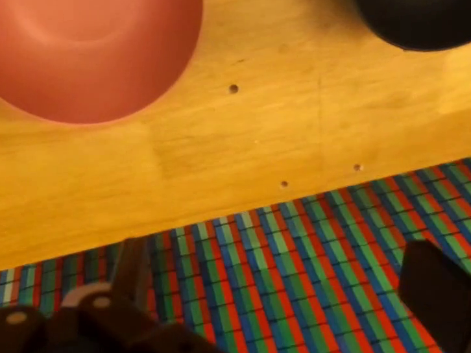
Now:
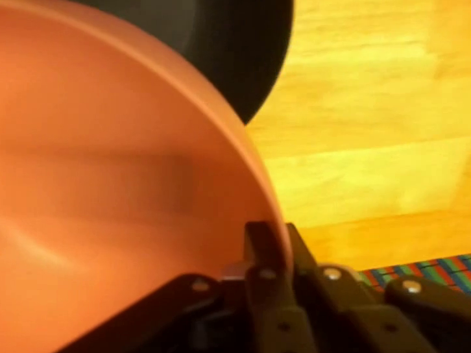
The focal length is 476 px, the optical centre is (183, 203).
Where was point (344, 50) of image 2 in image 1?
out of view
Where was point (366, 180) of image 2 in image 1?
out of view
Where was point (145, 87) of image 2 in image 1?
out of view
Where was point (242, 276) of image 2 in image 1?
on the gripper
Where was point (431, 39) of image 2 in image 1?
out of view
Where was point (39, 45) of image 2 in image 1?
out of view
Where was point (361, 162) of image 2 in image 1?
out of view
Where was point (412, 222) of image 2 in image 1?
out of view
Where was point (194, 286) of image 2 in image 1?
on the gripper
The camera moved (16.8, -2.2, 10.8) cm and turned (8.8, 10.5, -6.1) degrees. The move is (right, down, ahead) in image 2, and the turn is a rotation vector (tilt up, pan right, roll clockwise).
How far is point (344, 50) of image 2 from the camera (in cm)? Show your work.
In image 1: out of view, so can't triangulate
Depth by eye ≈ 34.8 cm
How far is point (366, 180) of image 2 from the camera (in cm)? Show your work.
In image 1: out of view, so can't triangulate
Depth by eye ≈ 42.2 cm
